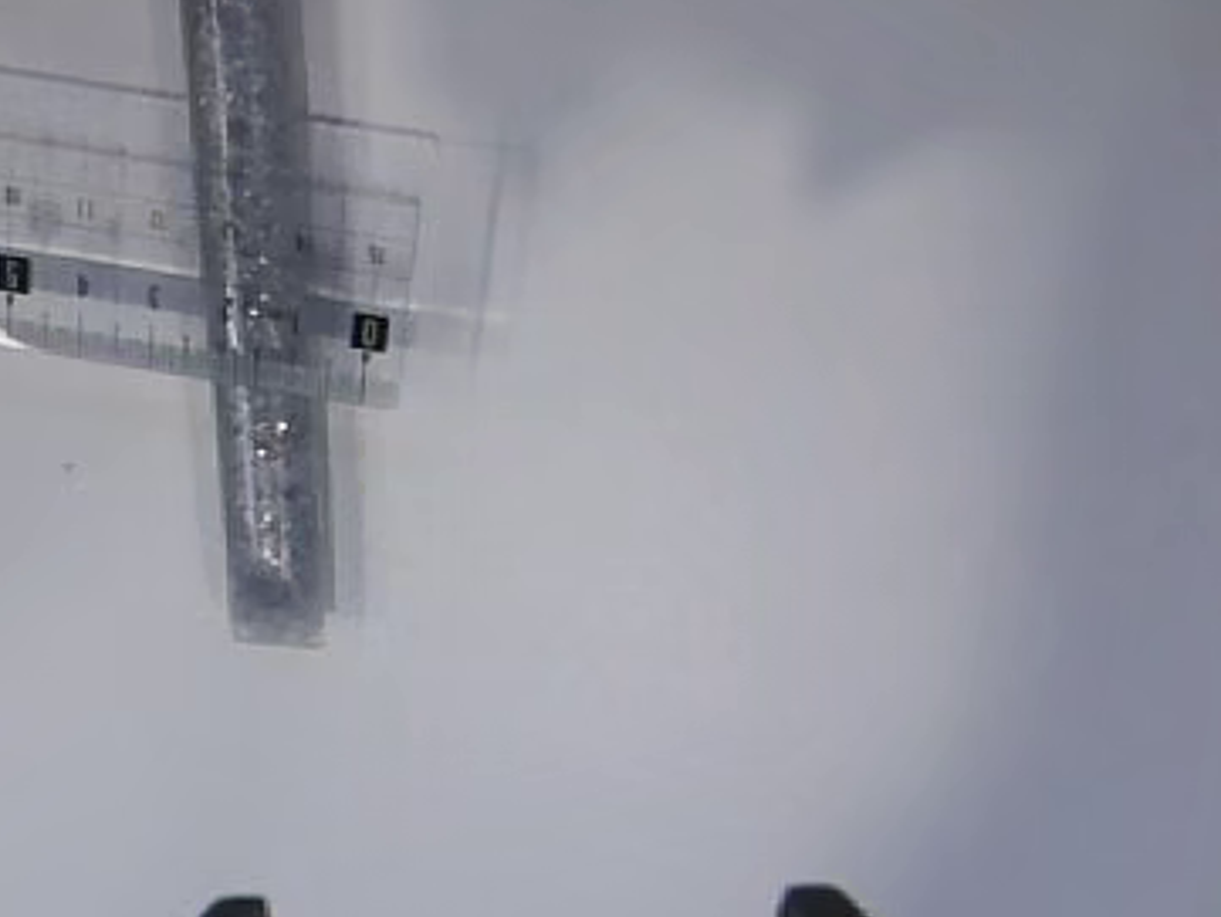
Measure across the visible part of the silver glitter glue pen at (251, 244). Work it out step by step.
True size ~ 1.3 cm
Edges: (200, 248), (295, 241)
Size in the image = sqrt((295 - 200)**2 + (248 - 241)**2) = 95 px
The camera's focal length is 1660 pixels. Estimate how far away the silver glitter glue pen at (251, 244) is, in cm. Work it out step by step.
Distance = focal length * true size / size in the image = 1660 * 1.3 / 95 = 22.7 cm
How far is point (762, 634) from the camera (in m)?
0.249
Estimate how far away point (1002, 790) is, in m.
0.253
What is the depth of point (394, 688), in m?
0.260
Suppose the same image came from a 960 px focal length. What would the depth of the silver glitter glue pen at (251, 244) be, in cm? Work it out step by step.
Distance = focal length * true size / size in the image = 960 * 1.3 / 95 = 13.1 cm
